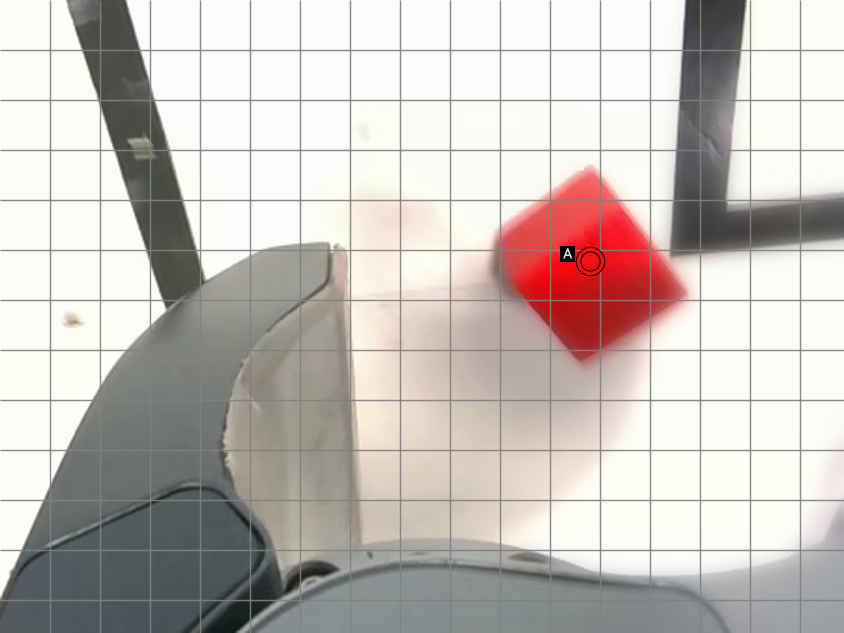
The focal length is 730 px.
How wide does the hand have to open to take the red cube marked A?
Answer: 40 mm.
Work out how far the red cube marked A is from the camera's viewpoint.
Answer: 224 mm.
